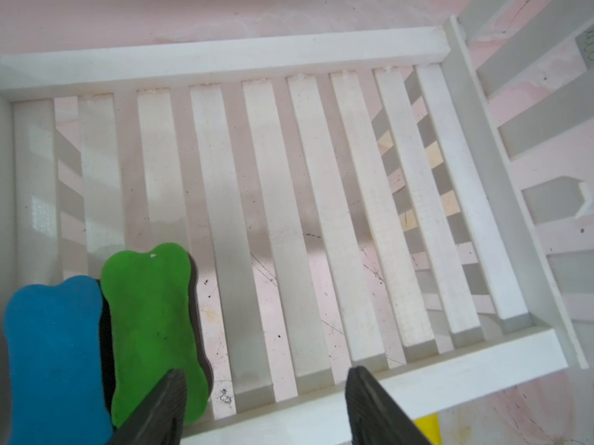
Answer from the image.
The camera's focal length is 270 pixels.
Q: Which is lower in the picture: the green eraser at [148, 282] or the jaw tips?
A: The jaw tips
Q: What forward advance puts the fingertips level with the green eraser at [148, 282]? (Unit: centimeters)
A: Approximately 3.3cm
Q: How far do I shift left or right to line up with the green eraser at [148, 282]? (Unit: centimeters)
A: Left 5.1cm
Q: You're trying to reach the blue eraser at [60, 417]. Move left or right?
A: Left
